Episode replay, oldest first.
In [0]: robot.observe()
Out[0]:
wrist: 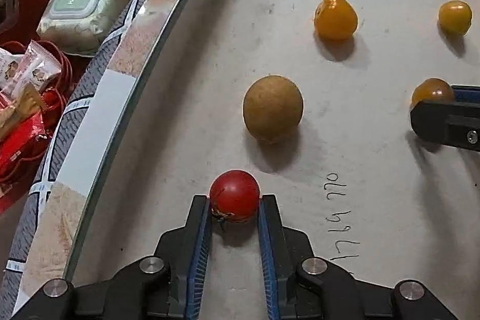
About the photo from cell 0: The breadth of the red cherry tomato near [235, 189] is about 1.9 cm.
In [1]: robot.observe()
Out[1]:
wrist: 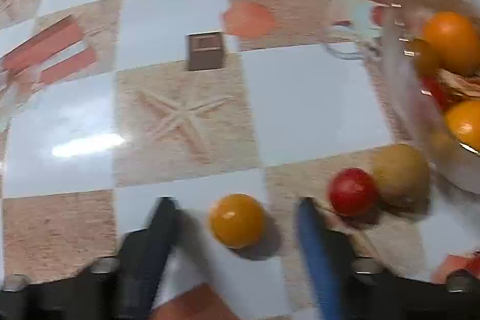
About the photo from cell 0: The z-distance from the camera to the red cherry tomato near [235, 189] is 11.4 cm.
